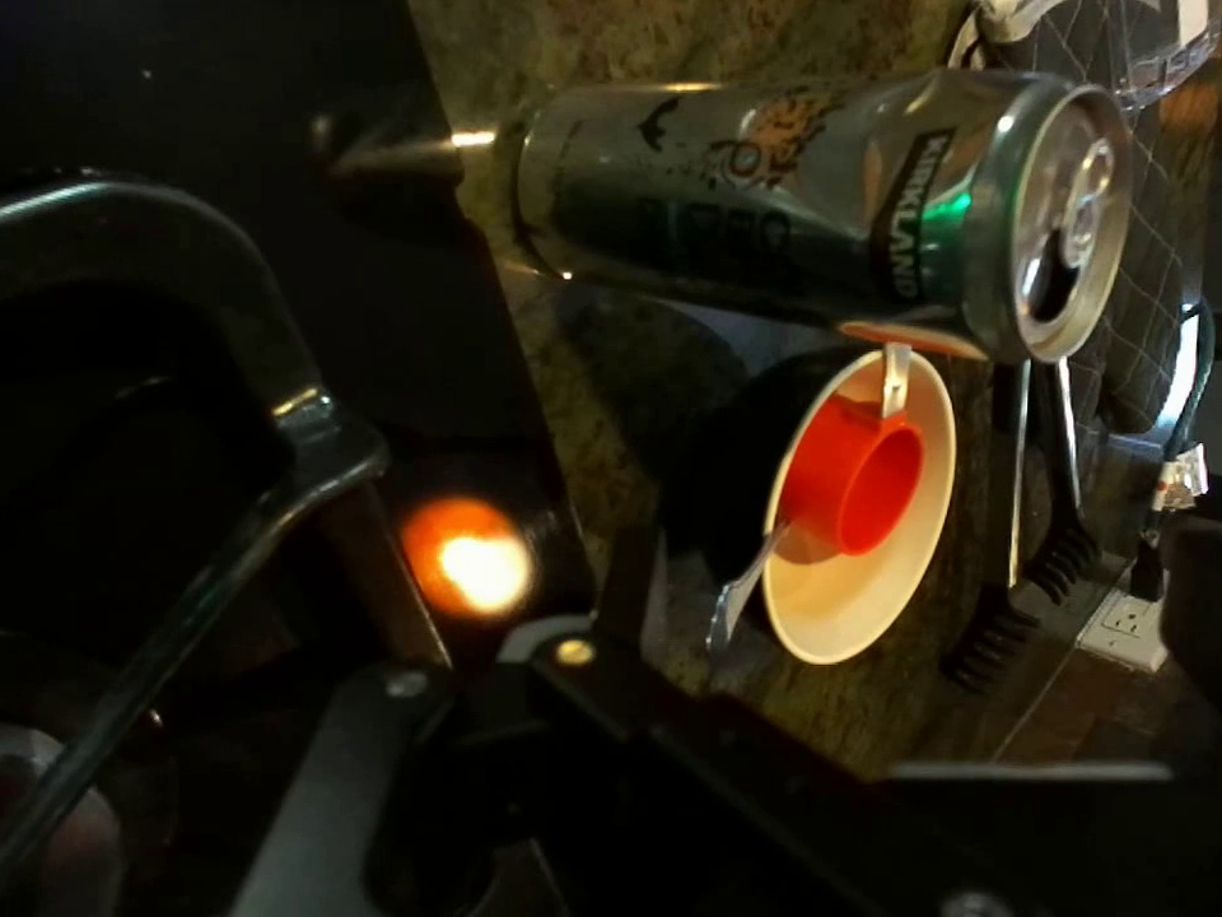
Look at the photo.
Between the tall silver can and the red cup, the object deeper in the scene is the red cup.
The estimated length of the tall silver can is 16 centimeters.
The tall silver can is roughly 5 centimeters across.
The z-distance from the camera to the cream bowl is 34 centimeters.
